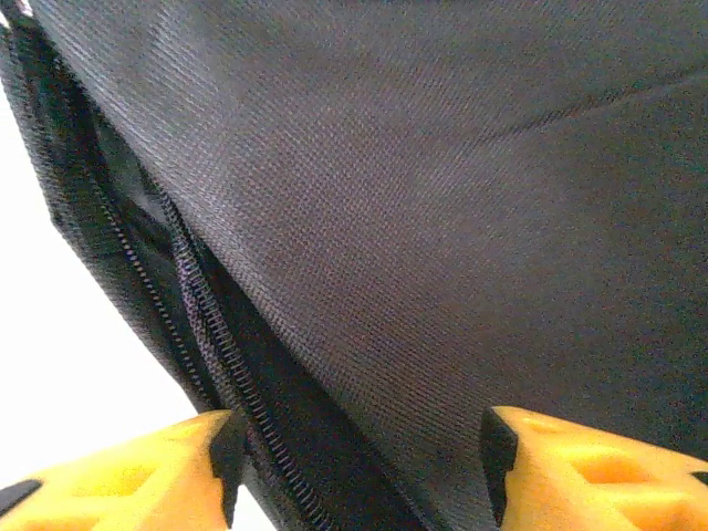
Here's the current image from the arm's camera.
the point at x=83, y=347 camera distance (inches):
7
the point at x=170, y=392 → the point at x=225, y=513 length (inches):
5
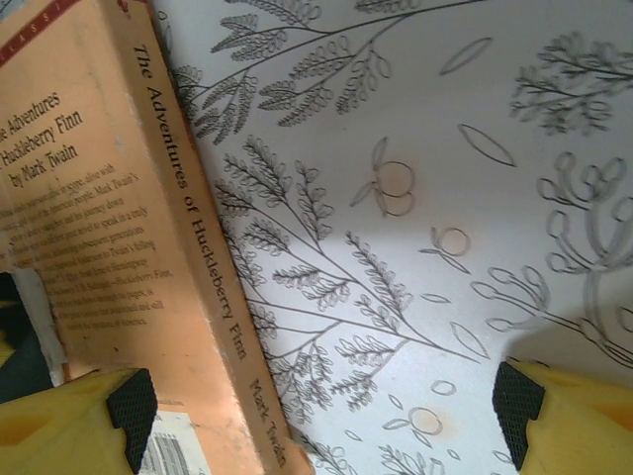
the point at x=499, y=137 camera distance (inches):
3
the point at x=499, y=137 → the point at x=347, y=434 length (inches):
4
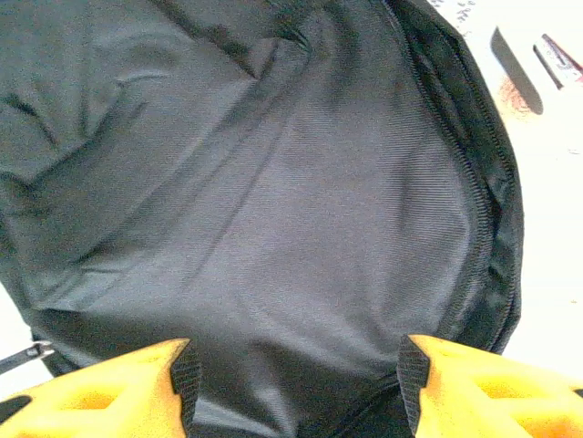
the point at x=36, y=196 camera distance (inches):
10
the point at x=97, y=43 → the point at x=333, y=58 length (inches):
6
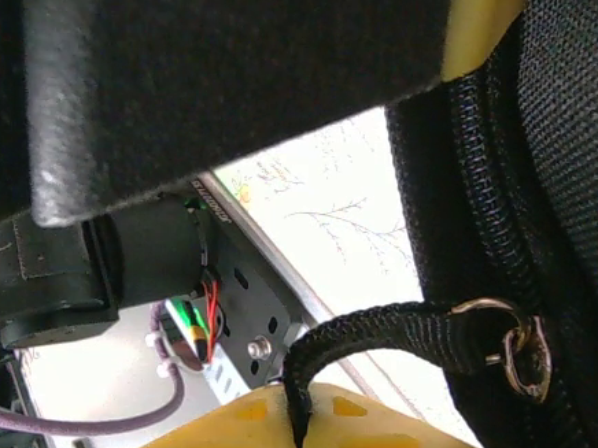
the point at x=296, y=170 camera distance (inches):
11
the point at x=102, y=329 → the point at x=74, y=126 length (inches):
10
